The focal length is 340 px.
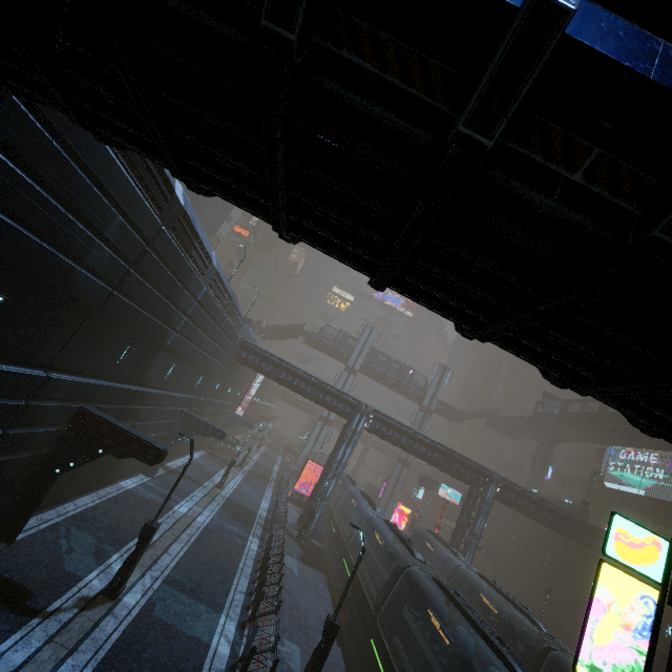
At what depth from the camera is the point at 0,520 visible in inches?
452

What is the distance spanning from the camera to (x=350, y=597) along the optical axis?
18594 mm

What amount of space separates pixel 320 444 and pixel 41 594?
43233 millimetres

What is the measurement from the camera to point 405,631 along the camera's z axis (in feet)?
48.1

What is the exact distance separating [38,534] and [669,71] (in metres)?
19.3

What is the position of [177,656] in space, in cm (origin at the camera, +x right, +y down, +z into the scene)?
(-506, 1026, 1075)

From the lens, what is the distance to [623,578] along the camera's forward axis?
12.8ft

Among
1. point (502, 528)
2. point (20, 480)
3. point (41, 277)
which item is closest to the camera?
point (41, 277)

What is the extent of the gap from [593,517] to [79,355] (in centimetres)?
6062

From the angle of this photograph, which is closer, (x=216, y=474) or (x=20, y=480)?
(x=20, y=480)

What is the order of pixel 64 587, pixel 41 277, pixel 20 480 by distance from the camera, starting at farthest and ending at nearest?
1. pixel 20 480
2. pixel 64 587
3. pixel 41 277

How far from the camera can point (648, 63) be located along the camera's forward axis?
5.99ft

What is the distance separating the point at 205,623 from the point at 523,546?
138 feet

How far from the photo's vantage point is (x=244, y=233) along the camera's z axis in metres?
63.8

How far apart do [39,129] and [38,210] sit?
171 centimetres

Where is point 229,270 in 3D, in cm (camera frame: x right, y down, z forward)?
(-2086, -1284, 6575)

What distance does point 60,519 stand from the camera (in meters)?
14.2

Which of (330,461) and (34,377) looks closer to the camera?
(34,377)

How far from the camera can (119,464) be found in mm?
19250

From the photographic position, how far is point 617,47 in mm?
1826

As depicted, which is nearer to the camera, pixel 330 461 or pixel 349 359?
pixel 330 461

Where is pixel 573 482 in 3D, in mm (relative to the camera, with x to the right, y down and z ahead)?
(40257, 24794, 56875)

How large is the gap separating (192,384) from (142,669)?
54.4ft
